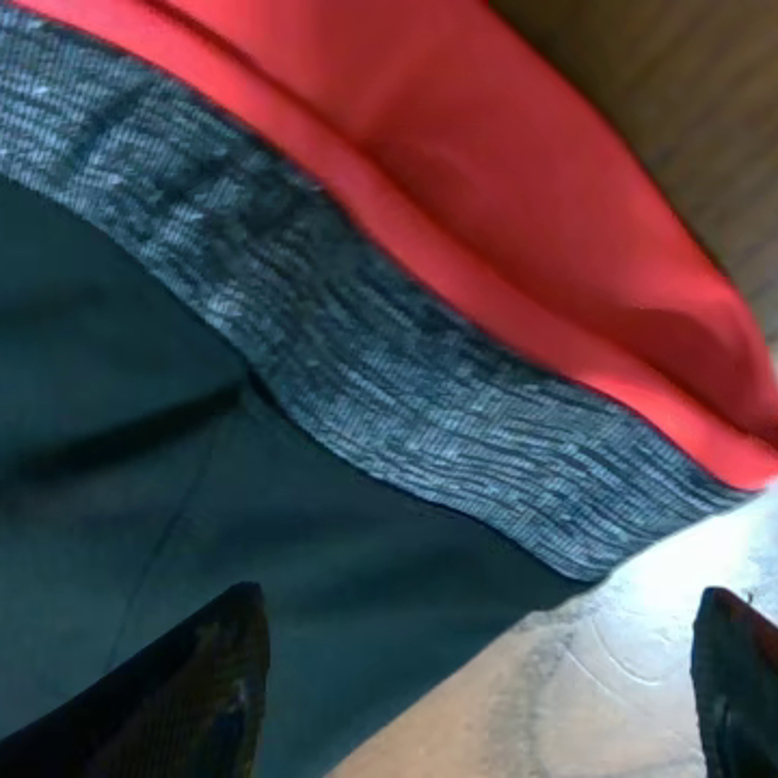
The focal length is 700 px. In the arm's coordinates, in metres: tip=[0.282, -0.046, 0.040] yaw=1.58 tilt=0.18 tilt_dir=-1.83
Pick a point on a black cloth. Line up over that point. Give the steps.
Black cloth: at (59, 474)
Where the gripper would land: (519, 496)
Error right in the picture ≈ -0.110 m
Error up in the picture ≈ -0.013 m, after correcting for the viewing angle (in raw pixels, the point is above the landing spot)
Picture right, in the arm's axes = (cos(yaw), sin(yaw)) = (cos(1.58), sin(1.58)) = (-0.009, 1.000)
Picture up, in the arm's axes = (-sin(yaw), cos(yaw)) = (-1.000, -0.009)
Move = error right × picture right + error up × picture up = -0.110 × (-0.009, 1.000) + (-0.013) × (-1.000, -0.009) = (0.014, -0.110) m
Target = tip + move = (0.282, -0.046) + (0.014, -0.110) = (0.296, -0.156) m
Length of the move = √(0.014² + (-0.110)²) = 0.111 m
Lined up to begin with (within 0.02 m)? 0.111 ≥ 0.02, so no
